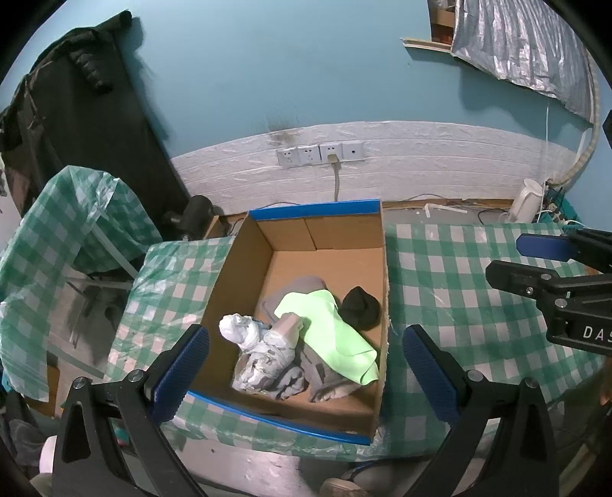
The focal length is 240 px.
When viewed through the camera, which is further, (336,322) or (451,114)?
(451,114)

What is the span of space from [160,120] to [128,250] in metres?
0.59

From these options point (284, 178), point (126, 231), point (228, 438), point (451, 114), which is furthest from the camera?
point (284, 178)

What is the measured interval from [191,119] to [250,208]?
20.25 inches

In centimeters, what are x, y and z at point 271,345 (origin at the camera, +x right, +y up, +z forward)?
(-3.9, -10.4, 26.4)

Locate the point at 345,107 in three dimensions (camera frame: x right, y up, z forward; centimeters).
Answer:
(14.3, 52.5, 69.0)

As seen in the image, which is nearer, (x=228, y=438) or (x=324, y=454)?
(x=324, y=454)

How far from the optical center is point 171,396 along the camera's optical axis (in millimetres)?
67

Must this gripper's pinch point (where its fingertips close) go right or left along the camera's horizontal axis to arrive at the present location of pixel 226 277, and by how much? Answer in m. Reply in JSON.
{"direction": "left", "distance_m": 0.117}

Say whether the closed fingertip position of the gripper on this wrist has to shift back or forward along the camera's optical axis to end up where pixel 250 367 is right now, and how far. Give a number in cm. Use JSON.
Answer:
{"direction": "forward", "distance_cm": 11.2}

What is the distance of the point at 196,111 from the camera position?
2.333 feet

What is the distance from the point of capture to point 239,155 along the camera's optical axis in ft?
2.88

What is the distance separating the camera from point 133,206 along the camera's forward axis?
1.574ft

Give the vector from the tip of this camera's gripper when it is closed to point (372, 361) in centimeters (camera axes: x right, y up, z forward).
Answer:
(7.6, -8.2, 10.7)

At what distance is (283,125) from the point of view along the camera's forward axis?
767 mm

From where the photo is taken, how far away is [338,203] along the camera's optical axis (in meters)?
0.34

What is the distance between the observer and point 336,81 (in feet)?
2.01

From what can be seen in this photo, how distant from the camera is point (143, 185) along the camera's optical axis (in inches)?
29.57

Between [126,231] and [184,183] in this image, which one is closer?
[126,231]

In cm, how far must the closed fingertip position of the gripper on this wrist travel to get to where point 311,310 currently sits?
20.1

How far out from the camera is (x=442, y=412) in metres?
0.06

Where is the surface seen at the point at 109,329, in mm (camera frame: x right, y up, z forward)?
(-987, -365, 837)

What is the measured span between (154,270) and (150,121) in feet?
2.36

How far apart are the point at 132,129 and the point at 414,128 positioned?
1087 mm

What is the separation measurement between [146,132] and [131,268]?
1.920 feet

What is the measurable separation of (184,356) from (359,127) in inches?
34.54

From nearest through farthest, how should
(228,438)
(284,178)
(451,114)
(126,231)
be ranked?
(228,438), (126,231), (451,114), (284,178)
